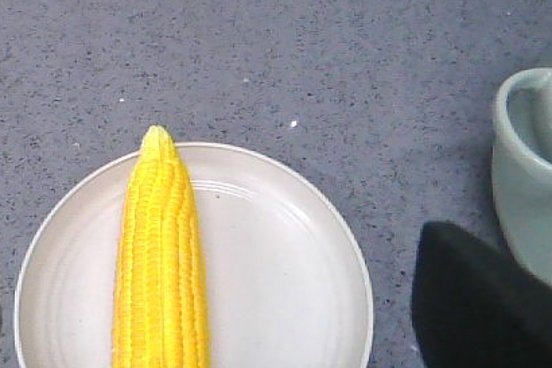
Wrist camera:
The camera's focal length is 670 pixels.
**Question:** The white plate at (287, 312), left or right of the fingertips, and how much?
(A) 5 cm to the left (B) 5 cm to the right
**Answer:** (B) 5 cm to the right

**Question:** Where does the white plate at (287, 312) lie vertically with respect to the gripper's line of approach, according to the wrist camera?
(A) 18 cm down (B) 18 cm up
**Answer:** (A) 18 cm down

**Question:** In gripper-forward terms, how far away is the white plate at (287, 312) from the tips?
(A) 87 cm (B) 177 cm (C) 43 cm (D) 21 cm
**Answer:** (D) 21 cm

